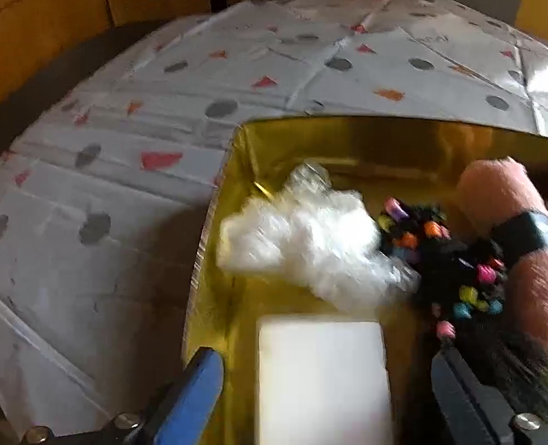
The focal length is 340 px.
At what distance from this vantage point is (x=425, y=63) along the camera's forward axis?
0.35 meters

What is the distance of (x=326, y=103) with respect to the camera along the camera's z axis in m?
0.30

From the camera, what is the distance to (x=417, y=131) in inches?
7.93

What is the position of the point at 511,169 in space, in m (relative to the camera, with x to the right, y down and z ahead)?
(0.135, -0.034, 0.162)

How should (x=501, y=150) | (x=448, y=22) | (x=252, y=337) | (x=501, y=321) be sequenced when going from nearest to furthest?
(x=501, y=321) → (x=252, y=337) → (x=501, y=150) → (x=448, y=22)

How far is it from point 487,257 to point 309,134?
130 millimetres

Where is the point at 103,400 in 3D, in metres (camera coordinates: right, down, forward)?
(-0.099, 0.094, 0.154)

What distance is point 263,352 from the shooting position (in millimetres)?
146

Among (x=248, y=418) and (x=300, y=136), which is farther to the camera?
(x=300, y=136)

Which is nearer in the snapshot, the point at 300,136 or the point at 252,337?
the point at 252,337

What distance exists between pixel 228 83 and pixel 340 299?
10.65 inches

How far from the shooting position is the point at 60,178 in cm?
27.8

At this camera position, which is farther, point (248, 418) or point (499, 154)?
point (499, 154)

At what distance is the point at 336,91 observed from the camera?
1.018 ft

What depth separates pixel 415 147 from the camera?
21.1cm

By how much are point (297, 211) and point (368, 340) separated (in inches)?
2.71

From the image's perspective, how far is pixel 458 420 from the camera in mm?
76

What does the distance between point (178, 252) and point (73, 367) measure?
10.0cm

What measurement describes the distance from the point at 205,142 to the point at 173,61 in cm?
20.3

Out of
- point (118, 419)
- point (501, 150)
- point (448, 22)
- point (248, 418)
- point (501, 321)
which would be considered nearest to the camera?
point (118, 419)

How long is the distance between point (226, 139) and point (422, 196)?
0.16m

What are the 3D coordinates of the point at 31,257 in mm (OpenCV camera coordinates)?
(-197, 22, 224)

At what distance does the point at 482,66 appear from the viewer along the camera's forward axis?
13.67 inches
